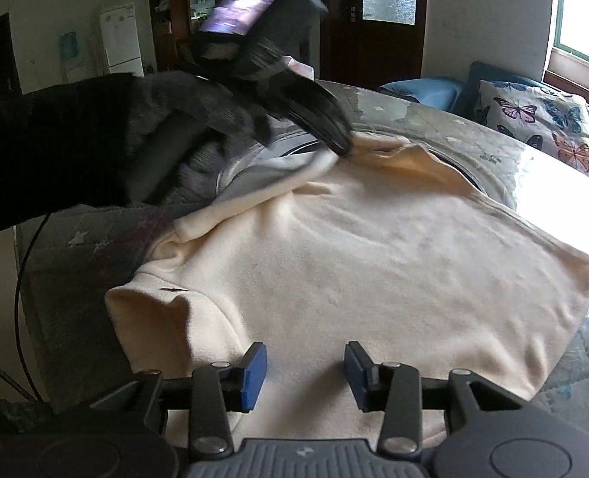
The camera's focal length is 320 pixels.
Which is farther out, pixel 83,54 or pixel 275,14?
Pixel 83,54.

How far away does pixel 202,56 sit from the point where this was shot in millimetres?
179 millimetres.

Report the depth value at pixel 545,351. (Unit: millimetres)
146 millimetres.

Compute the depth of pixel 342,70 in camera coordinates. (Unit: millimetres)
2342 millimetres.

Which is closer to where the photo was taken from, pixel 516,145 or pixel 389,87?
Pixel 516,145.

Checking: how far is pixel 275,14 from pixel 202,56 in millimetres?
53 millimetres.

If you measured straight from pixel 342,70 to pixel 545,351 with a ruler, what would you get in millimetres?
2631 millimetres.

